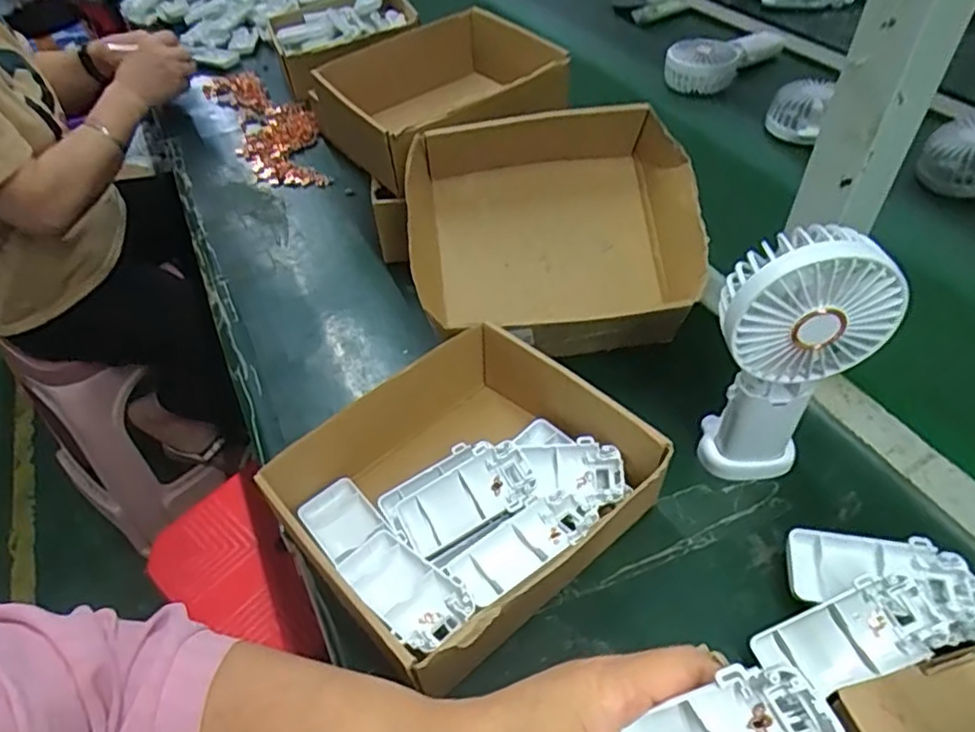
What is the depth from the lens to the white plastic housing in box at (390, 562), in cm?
42.6
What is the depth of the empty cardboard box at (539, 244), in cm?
54.8
